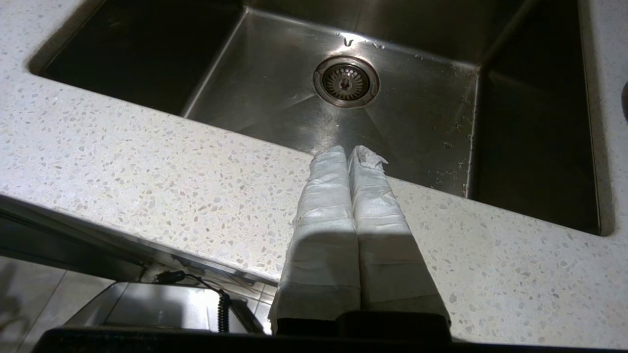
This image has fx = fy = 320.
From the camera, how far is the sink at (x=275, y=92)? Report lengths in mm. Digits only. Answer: 544
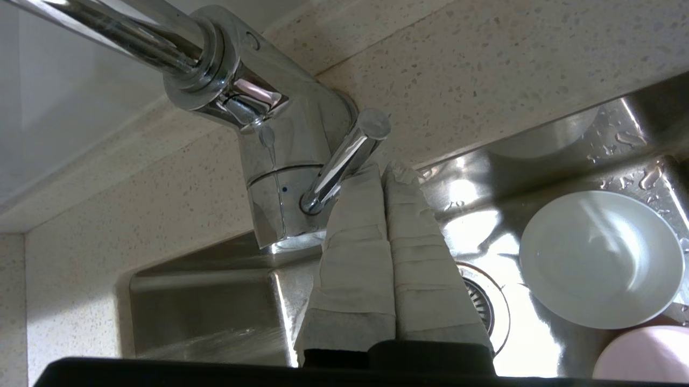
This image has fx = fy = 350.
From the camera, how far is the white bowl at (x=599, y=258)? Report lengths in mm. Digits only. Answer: 335
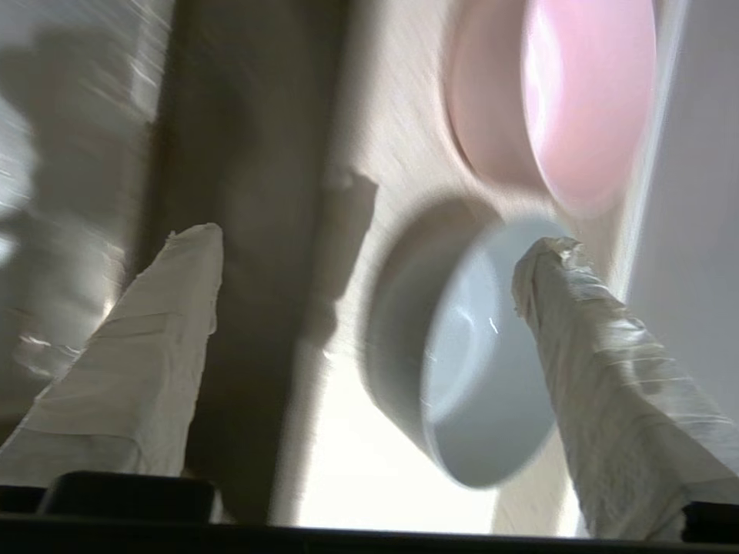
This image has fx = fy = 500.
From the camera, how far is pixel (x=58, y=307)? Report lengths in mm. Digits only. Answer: 325
